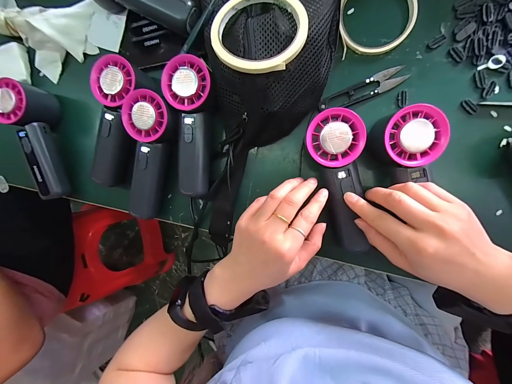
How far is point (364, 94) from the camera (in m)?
0.264
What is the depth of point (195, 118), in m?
0.255
